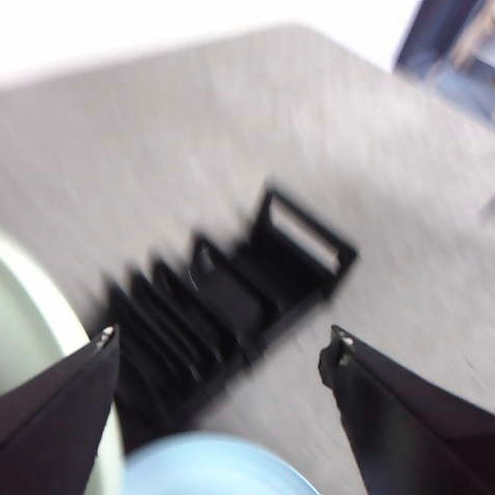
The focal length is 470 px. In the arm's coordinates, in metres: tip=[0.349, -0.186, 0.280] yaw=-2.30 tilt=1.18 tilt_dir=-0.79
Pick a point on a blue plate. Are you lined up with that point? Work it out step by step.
Blue plate: pixel (217, 468)
Where the gripper would land if it went straight down: below the picture
Offset right in the picture ≈ 0.032 m
Offset up in the picture ≈ 0.069 m
Picture right, in the arm's axes = (cos(yaw), sin(yaw)) = (cos(-2.30), sin(-2.30)) = (-0.666, -0.746)
Picture up, in the arm's axes = (-sin(yaw), cos(yaw)) = (0.746, -0.666)
Move = offset right · picture right + offset up · picture up = 0.032 · (-0.666, -0.746) + 0.069 · (0.746, -0.666) = (0.030, -0.070) m
New position = tip + move = (0.349, -0.186) + (0.030, -0.070) = (0.379, -0.256) m
Distance to move = √(0.030² + (-0.070)²) = 0.076 m
Lined up (within 0.02 m)? 0.076 ≥ 0.02, so no
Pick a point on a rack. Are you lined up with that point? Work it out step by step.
Rack: pixel (227, 299)
Where the gripper would land if it went straight down: below the picture
Offset right in the picture ≈ 0.036 m
Offset up in the picture ≈ 0.209 m
Picture right, in the arm's axes = (cos(yaw), sin(yaw)) = (cos(-2.30), sin(-2.30)) = (-0.666, -0.746)
Picture up, in the arm's axes = (-sin(yaw), cos(yaw)) = (0.746, -0.666)
Move = offset right · picture right + offset up · picture up = 0.036 · (-0.666, -0.746) + 0.209 · (0.746, -0.666) = (0.132, -0.166) m
New position = tip + move = (0.349, -0.186) + (0.132, -0.166) = (0.481, -0.352) m
Distance to move = √(0.132² + (-0.166)²) = 0.212 m
Lined up (within 0.02 m)? 0.212 ≥ 0.02, so no
